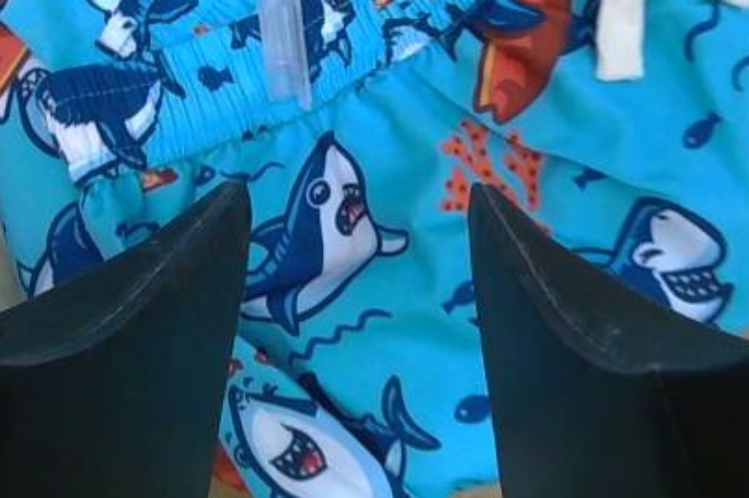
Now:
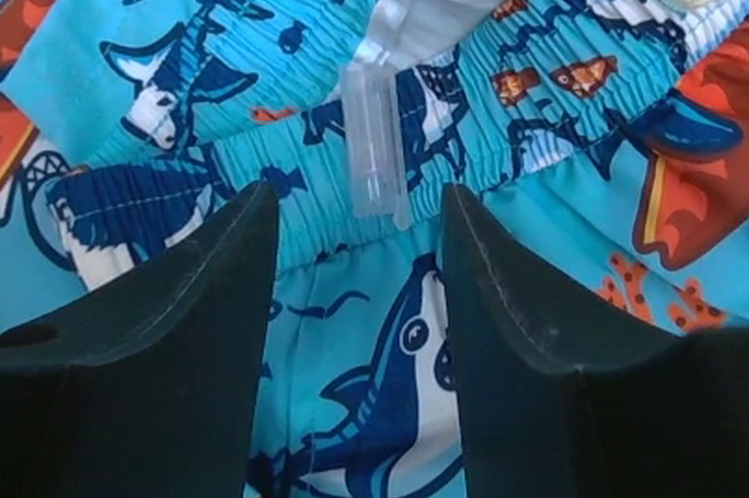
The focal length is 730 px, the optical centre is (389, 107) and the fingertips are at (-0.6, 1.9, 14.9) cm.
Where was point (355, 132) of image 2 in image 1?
[269, 37]
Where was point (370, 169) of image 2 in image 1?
[280, 64]
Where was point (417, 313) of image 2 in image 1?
[320, 175]
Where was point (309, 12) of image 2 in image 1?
out of view
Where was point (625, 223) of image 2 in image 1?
[468, 92]
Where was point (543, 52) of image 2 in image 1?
out of view
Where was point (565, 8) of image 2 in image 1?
out of view
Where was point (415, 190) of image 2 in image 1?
[317, 81]
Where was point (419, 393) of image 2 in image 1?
[323, 237]
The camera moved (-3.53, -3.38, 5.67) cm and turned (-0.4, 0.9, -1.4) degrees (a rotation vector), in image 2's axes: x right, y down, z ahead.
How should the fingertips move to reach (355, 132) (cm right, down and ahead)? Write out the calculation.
Same point in image 1: (269, 37)
Lens distortion: small
Without the rotation = (269, 37) rotated by (0.4, -0.9, 1.4) degrees = (259, 29)
Shift in y = 29 - 132 = -103 px
Pixels from centre = 29 - 107 = -78 px
Depth = (focal length * move down - pixels from centre * move ahead) / shift = (730 * (-3.38) - (-78) * 5.67) / (-103) = (-2467.4 - (-442.26)) / (-103) = -2025.14 / (-103) = 19.7 cm
Right of the camera = (x - centre x) * depth / focal length = (355 - 389) * 19.7 / 730 = -0.9 cm
Down from the camera = (y - centre y) * depth / focal length = (132 - 107) * 19.7 / 730 = 0.7 cm
From the fingertips = (right, down, depth) - fingertips = (-0.9, 0.7, 19.7) - (-0.6, 1.9, 14.9) = (-0.3, -1.2, 4.8) cm
Would closing now pinch that exact spot? no
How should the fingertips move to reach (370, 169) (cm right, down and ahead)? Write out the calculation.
Same point in image 1: (280, 64)
Lens distortion: small
Without the rotation = (280, 64) rotated by (0.4, -0.9, 1.4) degrees = (269, 56)
Shift in y = 56 - 169 = -113 px
Pixels from centre = 56 - 107 = -51 px
Depth = (focal length * move down - pixels from centre * move ahead) / shift = (730 * (-3.38) - (-51) * 5.67) / (-113) = (-2467.4 - (-289.17)) / (-113) = -2178.23 / (-113) = 19.3 cm
Right of the camera = (x - centre x) * depth / focal length = (370 - 389) * 19.3 / 730 = -0.5 cm
Down from the camera = (y - centre y) * depth / focal length = (169 - 107) * 19.3 / 730 = 1.6 cm
From the fingertips = (right, down, depth) - fingertips = (-0.5, 1.6, 19.3) - (-0.6, 1.9, 14.9) = (0.1, -0.3, 4.4) cm
Would closing now pinch that exact spot? no
